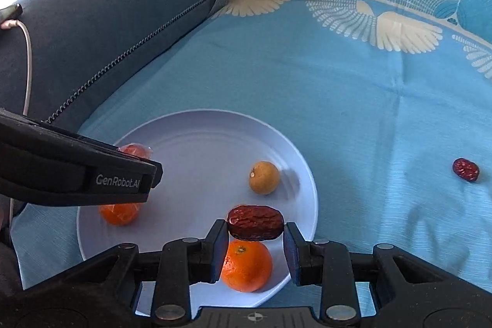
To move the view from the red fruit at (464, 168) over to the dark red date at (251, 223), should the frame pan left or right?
Left.
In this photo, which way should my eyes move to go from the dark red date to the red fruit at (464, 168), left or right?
Right.
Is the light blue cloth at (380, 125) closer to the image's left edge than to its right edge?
No.
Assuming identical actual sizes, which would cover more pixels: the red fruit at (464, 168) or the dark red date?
The dark red date.
